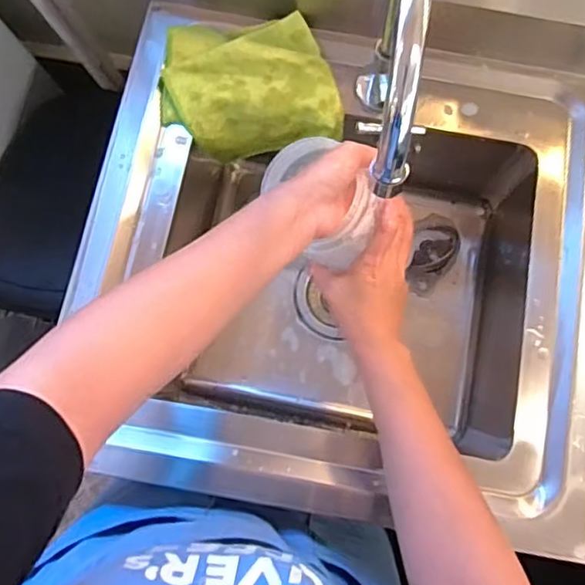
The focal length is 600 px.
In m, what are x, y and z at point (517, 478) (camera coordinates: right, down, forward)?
(0.199, 0.163, 0.532)

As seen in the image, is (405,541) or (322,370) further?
(322,370)

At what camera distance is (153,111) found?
599 mm

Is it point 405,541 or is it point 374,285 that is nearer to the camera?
point 405,541

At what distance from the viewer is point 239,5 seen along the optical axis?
599 millimetres

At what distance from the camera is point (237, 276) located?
403 mm

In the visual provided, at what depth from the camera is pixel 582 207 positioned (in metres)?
0.560

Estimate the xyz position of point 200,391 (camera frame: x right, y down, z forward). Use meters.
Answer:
(-0.110, 0.118, 0.749)

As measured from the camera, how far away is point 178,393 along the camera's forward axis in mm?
741

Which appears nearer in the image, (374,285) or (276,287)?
(374,285)

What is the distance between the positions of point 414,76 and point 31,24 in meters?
0.816

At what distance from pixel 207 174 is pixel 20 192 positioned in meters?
0.301

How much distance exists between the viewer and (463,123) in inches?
23.43

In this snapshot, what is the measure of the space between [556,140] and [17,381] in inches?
20.47

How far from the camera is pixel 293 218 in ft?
1.413

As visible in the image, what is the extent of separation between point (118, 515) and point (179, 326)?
23.8cm

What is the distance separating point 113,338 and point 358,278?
230 millimetres

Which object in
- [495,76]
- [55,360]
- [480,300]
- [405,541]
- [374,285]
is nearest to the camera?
[55,360]

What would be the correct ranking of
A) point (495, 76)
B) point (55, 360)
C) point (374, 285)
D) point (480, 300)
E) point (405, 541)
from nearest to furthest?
1. point (55, 360)
2. point (405, 541)
3. point (374, 285)
4. point (495, 76)
5. point (480, 300)

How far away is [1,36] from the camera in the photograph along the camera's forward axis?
0.865m

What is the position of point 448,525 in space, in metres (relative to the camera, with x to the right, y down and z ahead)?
(0.103, 0.152, 0.403)

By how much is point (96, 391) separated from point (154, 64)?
1.287ft

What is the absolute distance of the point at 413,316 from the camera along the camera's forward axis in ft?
2.547
